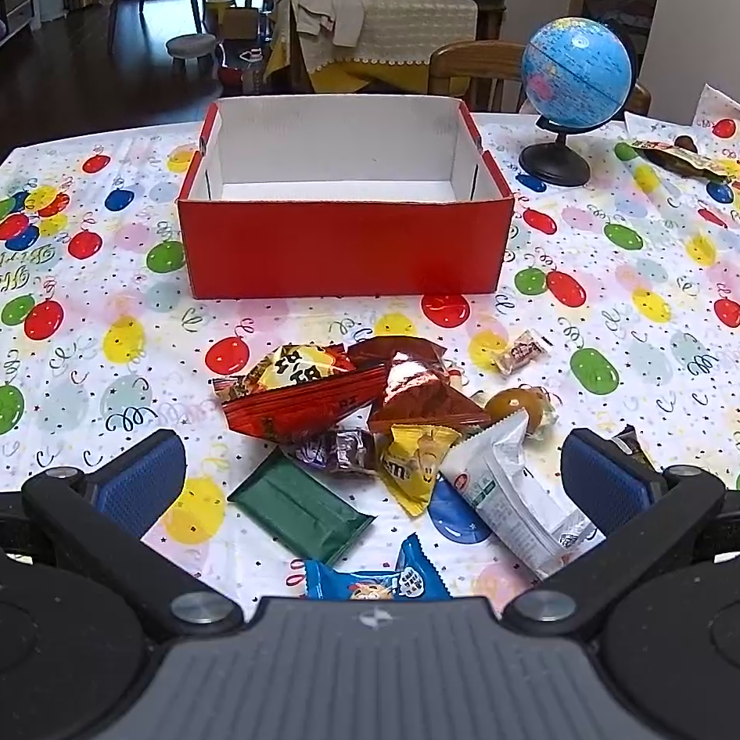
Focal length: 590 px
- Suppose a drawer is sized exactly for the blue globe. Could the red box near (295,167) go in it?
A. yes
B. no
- B.
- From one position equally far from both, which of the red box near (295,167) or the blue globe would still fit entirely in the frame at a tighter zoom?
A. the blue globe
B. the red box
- A.
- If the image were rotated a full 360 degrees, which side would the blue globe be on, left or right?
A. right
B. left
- A.
